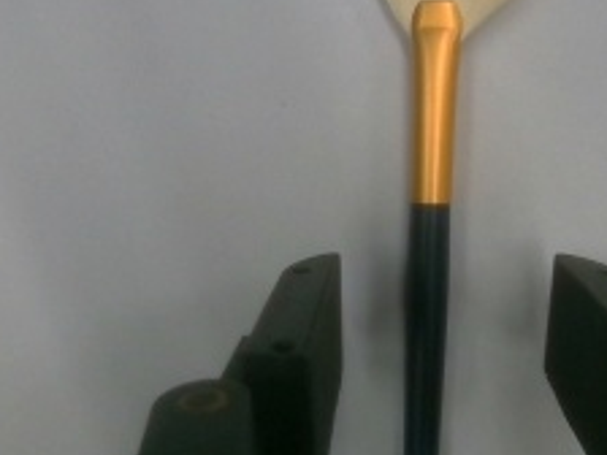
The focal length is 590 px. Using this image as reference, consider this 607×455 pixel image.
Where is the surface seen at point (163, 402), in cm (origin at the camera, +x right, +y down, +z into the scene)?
(-1.5, 1.9, 6.7)

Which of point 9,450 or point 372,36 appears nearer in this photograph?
point 372,36

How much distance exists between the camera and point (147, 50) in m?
0.117

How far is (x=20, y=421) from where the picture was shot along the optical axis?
0.131 meters

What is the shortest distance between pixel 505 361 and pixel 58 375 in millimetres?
92

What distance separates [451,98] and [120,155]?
64 mm

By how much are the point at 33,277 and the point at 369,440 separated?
0.076m

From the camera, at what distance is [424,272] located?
0.364 ft

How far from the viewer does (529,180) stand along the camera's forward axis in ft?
0.363

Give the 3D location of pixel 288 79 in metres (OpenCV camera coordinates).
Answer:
(-0.002, -0.028, 0.115)

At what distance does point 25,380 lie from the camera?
12.9 cm

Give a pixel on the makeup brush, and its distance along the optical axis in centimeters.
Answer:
[429,261], 11.0 centimeters

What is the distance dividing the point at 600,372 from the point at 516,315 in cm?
4.2

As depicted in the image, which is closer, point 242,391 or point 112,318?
point 242,391

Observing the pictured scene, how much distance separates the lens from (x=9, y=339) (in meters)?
0.129

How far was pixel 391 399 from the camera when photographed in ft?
0.393

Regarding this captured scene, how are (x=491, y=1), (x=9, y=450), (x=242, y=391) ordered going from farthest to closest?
(x=9, y=450) → (x=491, y=1) → (x=242, y=391)

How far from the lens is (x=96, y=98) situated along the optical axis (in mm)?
120
